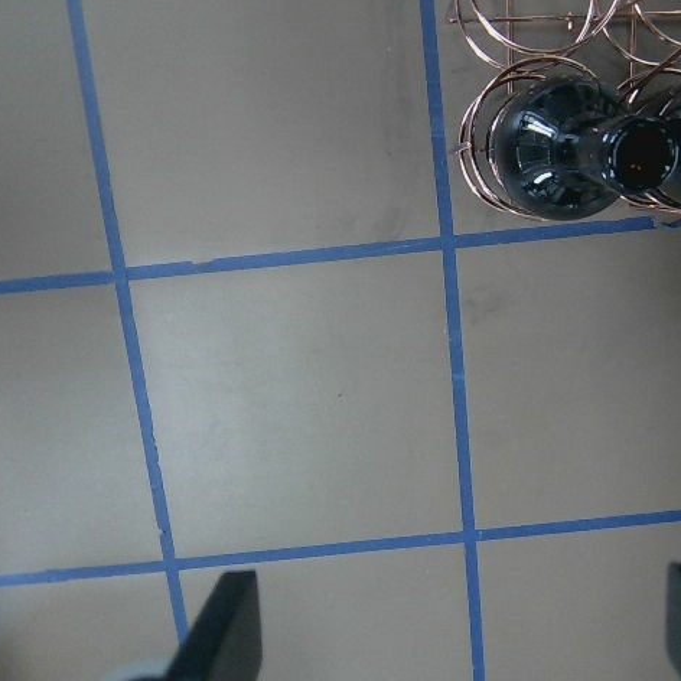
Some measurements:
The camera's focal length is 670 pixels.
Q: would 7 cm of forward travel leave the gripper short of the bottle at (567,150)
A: yep
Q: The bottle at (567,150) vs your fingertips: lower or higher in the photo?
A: higher
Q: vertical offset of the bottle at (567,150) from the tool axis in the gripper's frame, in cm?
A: 12.4 cm up
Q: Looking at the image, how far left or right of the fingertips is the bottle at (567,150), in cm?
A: 6.0 cm to the right
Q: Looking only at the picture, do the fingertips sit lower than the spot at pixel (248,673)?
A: nope
